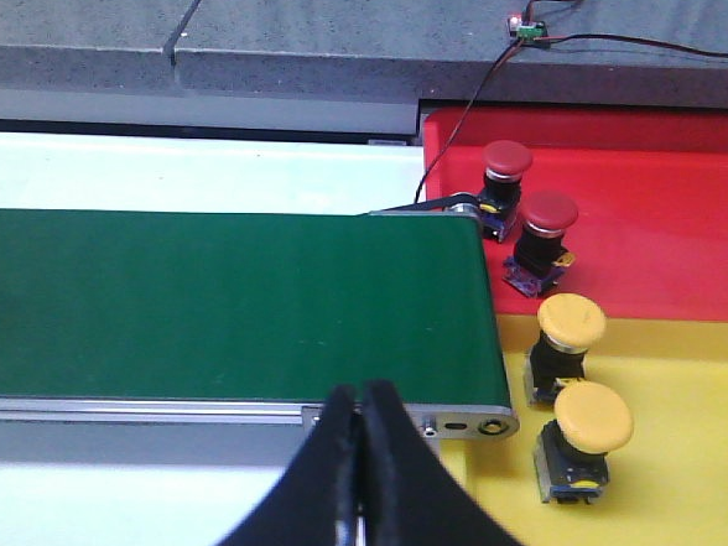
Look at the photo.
**Could you tell me how far apart pixel (533, 11) and pixel (248, 322) really are? Tell me briefly.**
Around 42.7 cm, point to point.

**which one closer to camera, pixel (248, 322) or pixel (487, 109)? Answer in a sentence.**
Pixel (248, 322) is closer.

**What distance separates pixel (592, 310) from the camera? Answer in a sentence.**
That's 35.4 cm.

